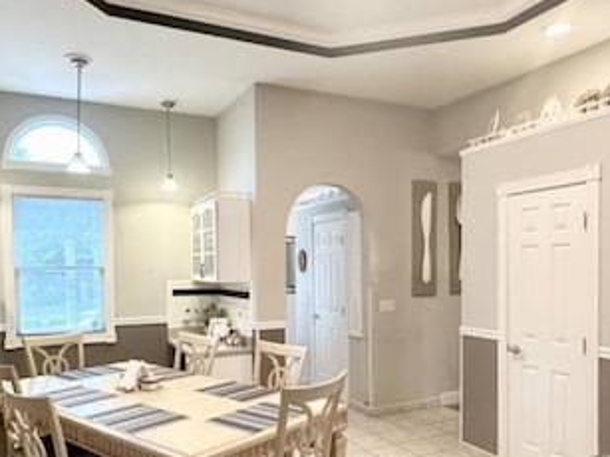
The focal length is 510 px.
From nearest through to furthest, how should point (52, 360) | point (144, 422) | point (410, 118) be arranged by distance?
point (144, 422) → point (52, 360) → point (410, 118)

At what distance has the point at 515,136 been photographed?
3638 millimetres

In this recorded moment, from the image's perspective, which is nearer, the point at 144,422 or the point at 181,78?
the point at 144,422

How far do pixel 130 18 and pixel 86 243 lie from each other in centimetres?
235

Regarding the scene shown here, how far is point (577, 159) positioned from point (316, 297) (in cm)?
328

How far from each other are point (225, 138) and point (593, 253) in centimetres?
346

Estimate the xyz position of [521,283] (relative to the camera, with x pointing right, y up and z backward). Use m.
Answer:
(1.50, -0.40, -3.56)

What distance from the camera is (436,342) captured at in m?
5.16

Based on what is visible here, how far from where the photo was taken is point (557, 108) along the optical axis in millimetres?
3552

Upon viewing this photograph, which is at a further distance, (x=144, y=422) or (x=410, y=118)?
(x=410, y=118)

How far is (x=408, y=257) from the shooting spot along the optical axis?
5041mm

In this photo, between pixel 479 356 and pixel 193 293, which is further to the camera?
pixel 193 293

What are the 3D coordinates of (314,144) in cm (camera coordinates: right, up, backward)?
(8, 72, -469)

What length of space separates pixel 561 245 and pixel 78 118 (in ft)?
13.9

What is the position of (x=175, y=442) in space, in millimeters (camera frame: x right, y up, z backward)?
(-532, -886, -2023)

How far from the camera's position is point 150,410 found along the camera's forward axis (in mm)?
2464

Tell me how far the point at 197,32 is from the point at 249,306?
222 centimetres

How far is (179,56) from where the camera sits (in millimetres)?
3909

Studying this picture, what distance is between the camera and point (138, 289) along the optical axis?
502 cm

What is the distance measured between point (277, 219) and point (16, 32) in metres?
2.26

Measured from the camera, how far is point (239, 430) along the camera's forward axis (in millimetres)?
2161

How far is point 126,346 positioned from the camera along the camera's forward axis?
4.90 m

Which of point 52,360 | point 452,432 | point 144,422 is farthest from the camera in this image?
point 452,432
